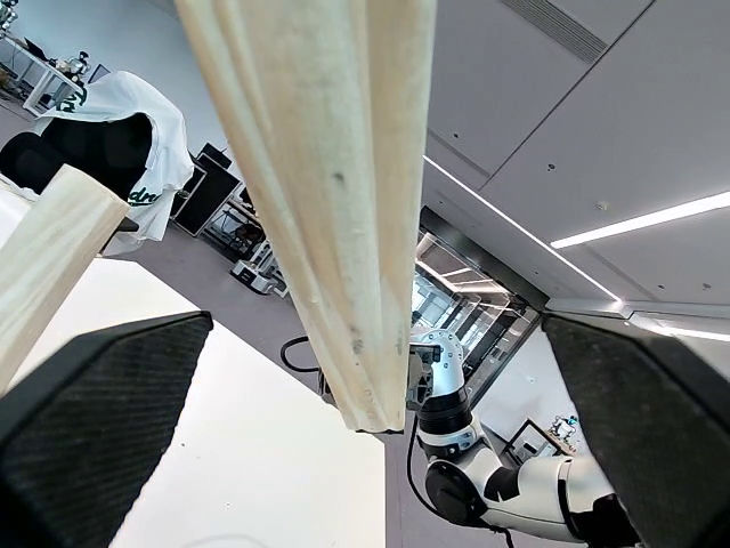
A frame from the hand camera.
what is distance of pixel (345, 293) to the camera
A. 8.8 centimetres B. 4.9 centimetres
A
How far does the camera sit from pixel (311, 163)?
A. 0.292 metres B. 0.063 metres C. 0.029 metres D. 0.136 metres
B
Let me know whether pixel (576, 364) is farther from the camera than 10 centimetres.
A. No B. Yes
A
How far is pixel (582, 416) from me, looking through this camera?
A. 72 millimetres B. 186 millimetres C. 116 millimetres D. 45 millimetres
A
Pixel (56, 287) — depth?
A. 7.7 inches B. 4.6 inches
A
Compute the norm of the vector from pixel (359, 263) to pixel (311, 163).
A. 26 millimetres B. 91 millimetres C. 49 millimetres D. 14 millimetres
A
